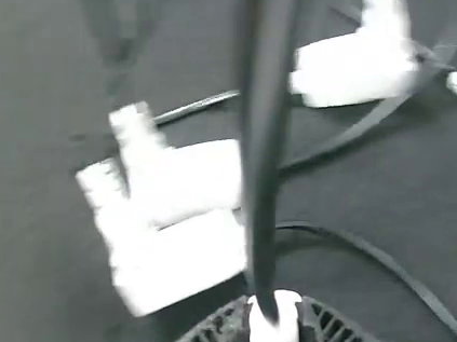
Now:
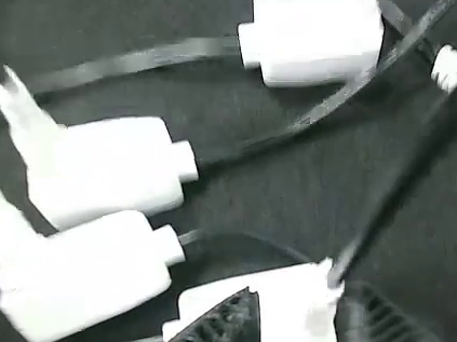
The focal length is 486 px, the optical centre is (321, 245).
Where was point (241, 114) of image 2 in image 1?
[297, 131]
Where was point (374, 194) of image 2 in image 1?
[416, 188]
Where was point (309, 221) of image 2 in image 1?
[360, 213]
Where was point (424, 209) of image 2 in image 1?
out of view
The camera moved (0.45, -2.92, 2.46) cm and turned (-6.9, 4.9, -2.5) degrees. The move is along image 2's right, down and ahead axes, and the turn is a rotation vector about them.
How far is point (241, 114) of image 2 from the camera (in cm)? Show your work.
In image 1: (297, 131)
Lens distortion: small
Without the rotation = (297, 131) rotated by (6.9, -4.9, 2.5) degrees = (260, 64)
Disparity in y = 64 - 114 = -50 px
Pixels from centre = 64 - 245 = -181 px
Depth = (focal length * move down - pixels from centre * move ahead) / disparity = (486 * (-2.92) - (-181) * 2.46) / (-50) = (-1419.12 - (-445.26)) / (-50) = -973.86 / (-50) = 19.5 cm
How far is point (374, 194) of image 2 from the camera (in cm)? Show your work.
In image 1: (416, 188)
Lens distortion: small
Without the rotation = (416, 188) rotated by (6.9, -4.9, 2.5) degrees = (379, 132)
Disparity in y = 132 - 194 = -62 px
Pixels from centre = 132 - 245 = -113 px
Depth = (focal length * move down - pixels from centre * move ahead) / disparity = (486 * (-2.92) - (-113) * 2.46) / (-62) = (-1419.12 - (-277.98)) / (-62) = -1141.14 / (-62) = 18.4 cm
